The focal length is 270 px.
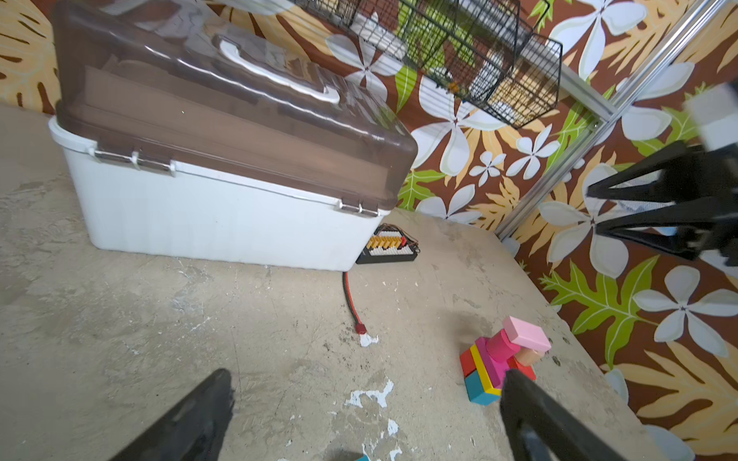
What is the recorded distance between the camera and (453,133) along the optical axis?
2.063 ft

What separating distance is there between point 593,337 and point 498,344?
0.48 m

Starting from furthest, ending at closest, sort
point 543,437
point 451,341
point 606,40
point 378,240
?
point 606,40 > point 378,240 > point 451,341 > point 543,437

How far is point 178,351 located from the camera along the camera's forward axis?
26.2cm

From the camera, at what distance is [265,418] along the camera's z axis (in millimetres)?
257

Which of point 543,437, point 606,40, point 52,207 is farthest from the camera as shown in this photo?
point 606,40

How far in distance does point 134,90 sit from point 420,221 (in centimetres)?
56.8

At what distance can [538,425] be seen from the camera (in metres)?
0.08

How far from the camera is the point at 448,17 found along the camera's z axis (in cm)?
46.8

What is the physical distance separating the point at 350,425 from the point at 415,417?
0.280 feet

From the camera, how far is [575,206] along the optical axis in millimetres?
737

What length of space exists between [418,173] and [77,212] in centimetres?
59.7

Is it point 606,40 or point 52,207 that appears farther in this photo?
point 606,40

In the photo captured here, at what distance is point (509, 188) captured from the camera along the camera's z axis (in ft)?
2.60

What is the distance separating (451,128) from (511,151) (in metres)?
0.20

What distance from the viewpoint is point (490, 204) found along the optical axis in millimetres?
813

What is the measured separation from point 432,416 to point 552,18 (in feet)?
2.19

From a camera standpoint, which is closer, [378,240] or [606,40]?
[378,240]

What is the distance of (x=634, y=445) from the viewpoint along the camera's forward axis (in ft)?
1.51

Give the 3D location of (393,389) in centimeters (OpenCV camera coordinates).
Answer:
(2.9, 18.2, 33.5)

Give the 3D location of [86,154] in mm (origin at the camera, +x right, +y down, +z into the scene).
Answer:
(-231, -58, 222)

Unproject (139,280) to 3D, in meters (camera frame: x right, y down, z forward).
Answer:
(-0.246, 0.051, 0.291)

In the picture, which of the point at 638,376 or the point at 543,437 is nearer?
the point at 543,437
